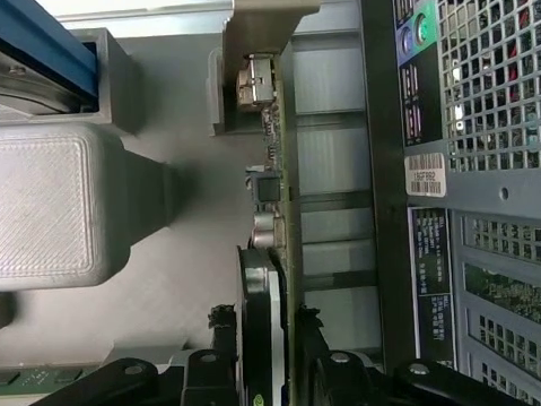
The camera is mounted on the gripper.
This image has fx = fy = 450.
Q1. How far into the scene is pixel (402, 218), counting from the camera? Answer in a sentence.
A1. Relative to the camera, pixel (402, 218) sits at a depth of 20.9 cm.

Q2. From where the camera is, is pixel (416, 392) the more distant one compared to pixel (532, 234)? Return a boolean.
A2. false

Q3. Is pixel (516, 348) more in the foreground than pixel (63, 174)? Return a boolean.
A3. false

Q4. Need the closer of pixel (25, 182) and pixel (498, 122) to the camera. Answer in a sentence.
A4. When pixel (25, 182) and pixel (498, 122) are compared by distance to the camera, the closer is pixel (25, 182).

